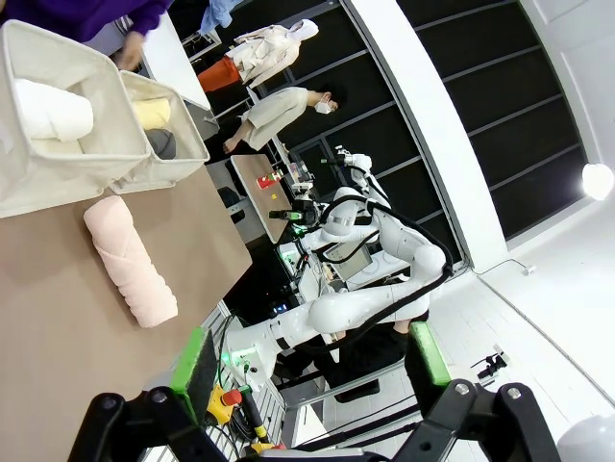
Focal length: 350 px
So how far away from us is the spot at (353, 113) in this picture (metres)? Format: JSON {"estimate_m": 4.162}
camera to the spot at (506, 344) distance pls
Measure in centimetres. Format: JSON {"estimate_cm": 268.5}
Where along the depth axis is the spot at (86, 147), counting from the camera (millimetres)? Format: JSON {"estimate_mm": 529}
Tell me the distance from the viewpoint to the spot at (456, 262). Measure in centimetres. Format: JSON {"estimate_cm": 429.9}
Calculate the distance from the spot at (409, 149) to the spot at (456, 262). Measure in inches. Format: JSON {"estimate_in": 62.8}
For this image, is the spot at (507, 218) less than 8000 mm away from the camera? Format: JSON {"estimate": true}
